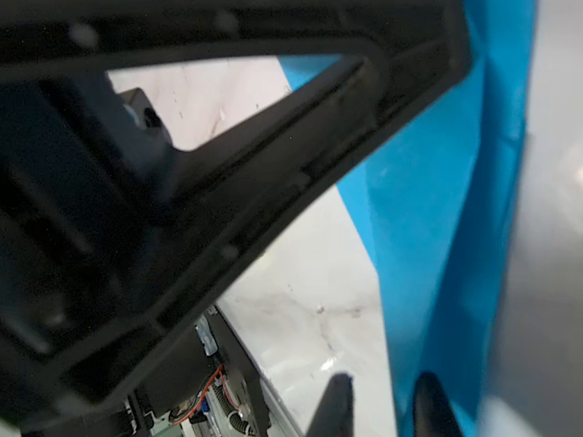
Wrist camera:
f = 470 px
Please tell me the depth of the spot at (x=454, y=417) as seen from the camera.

Close to 8.1 cm.

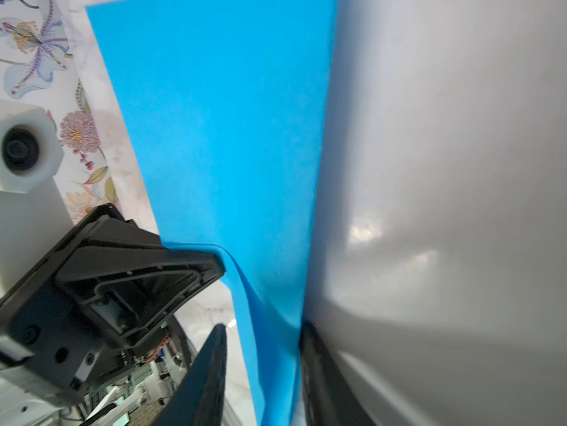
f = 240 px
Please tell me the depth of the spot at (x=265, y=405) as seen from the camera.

Close to 12.3 cm.

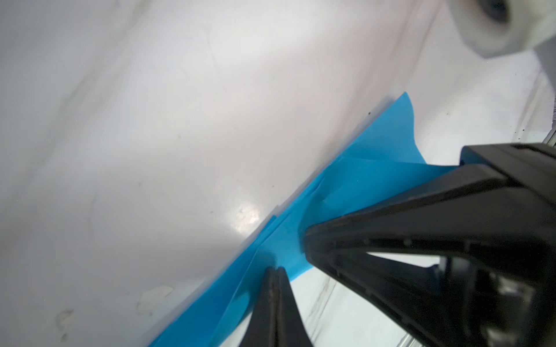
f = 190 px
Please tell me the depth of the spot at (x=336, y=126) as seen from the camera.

Close to 10.5 cm.

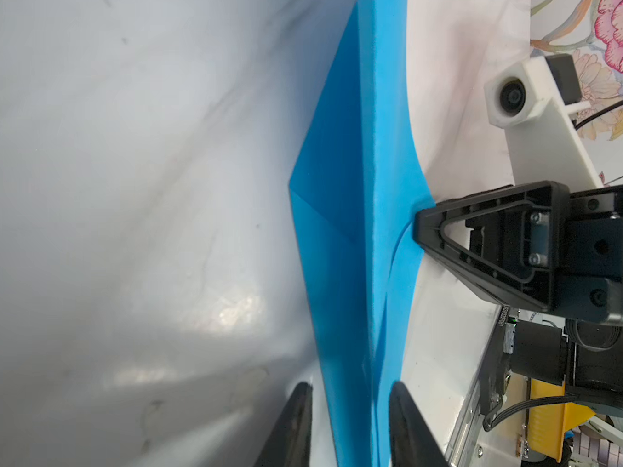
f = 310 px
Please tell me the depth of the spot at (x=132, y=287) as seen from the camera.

Close to 6.6 cm.

